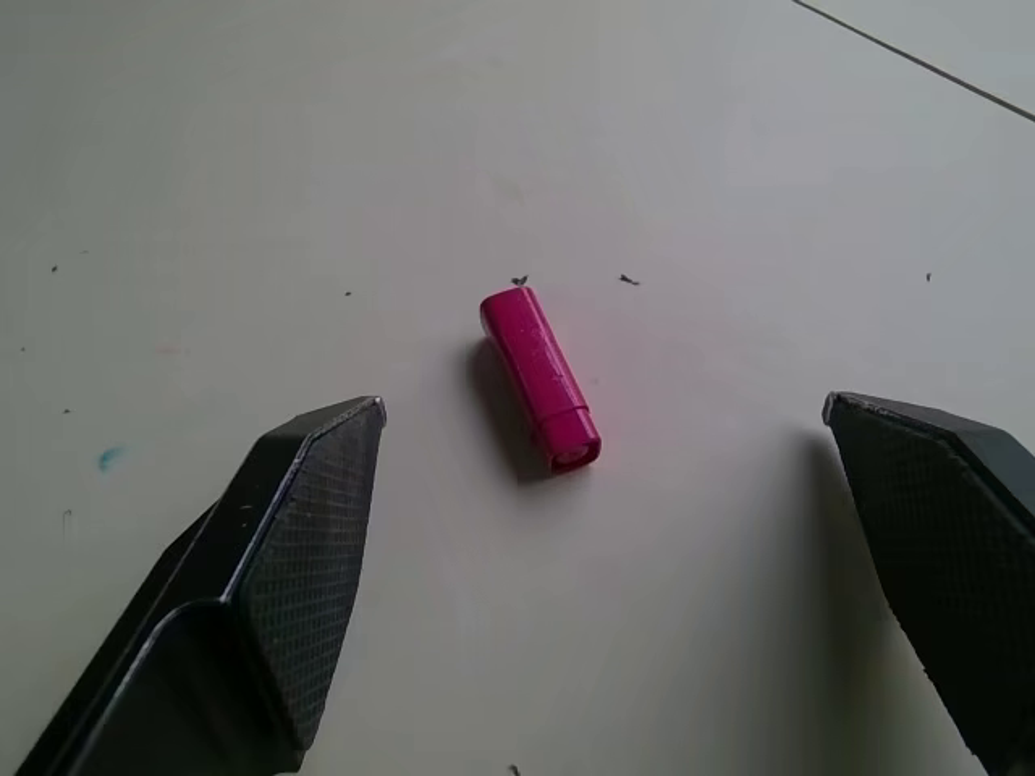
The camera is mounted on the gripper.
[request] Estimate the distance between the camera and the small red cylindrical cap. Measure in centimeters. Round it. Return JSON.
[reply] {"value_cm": 11}
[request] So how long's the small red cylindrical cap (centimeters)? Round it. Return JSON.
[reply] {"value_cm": 3}
